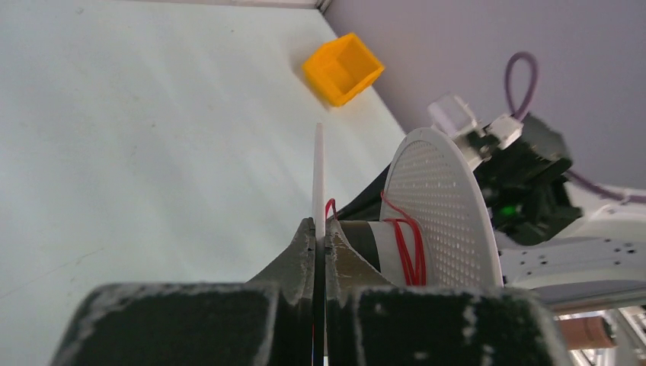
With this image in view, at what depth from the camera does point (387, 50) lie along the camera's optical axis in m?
0.88

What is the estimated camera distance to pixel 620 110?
24.47 inches

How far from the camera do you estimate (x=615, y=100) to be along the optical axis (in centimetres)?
62.1

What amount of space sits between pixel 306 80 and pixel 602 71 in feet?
1.92

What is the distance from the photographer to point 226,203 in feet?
1.63

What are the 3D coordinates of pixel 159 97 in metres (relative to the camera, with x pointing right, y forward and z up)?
(-0.263, 0.517, 0.137)

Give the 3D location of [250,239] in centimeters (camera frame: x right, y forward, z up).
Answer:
(-11.3, 49.2, -8.3)

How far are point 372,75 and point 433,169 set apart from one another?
2.066 feet

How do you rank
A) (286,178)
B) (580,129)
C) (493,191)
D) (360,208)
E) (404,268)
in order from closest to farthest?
(404,268), (360,208), (493,191), (286,178), (580,129)

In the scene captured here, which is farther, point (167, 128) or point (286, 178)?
point (286, 178)

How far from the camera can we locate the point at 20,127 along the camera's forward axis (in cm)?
39.3

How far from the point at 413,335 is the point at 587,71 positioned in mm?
819

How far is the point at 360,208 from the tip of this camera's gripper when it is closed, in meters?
0.18

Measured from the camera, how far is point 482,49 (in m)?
0.74

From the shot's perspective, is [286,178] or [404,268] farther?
[286,178]

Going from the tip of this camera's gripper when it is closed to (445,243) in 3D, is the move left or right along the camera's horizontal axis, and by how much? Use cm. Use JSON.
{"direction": "right", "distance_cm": 5.9}

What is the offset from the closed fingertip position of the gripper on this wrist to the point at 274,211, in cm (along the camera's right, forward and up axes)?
(-8.2, 38.8, -2.7)

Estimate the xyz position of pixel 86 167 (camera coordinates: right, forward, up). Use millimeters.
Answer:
(-304, 412, 20)

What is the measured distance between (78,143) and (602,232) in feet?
2.14

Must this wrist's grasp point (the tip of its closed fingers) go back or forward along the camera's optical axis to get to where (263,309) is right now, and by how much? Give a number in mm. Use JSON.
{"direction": "back", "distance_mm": 117}

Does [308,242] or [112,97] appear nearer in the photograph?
[308,242]

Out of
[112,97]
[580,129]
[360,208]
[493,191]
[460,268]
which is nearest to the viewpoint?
[460,268]

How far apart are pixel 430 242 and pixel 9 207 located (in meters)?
0.44

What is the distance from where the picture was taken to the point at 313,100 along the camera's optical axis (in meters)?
0.72

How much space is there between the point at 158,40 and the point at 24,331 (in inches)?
18.35

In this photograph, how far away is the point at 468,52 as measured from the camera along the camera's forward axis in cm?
75.7

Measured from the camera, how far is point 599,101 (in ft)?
2.08
